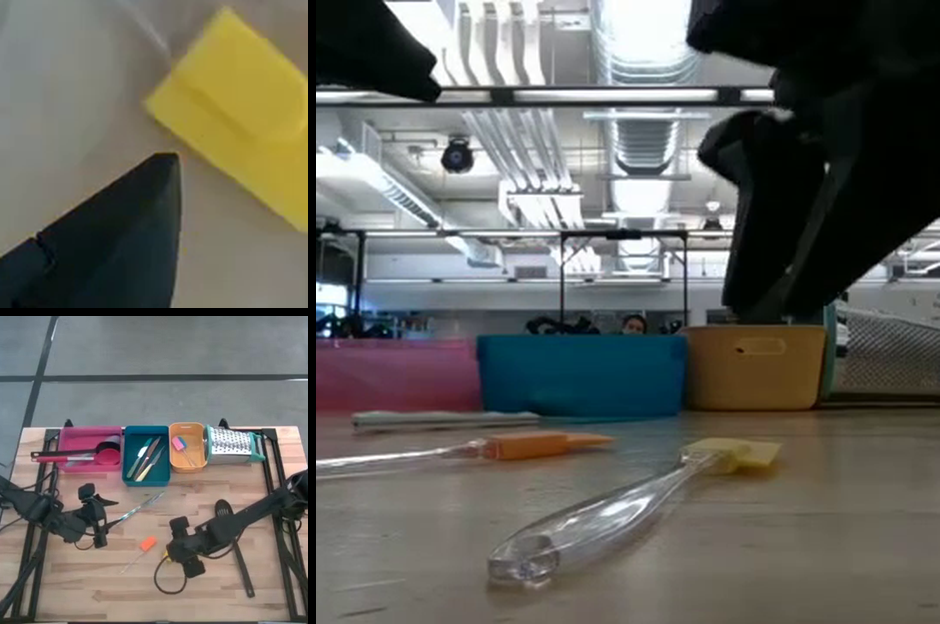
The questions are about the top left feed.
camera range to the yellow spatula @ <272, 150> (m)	0.158
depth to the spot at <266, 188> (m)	0.158
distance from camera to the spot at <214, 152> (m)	0.158
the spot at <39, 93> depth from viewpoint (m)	0.163
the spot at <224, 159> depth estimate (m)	0.158
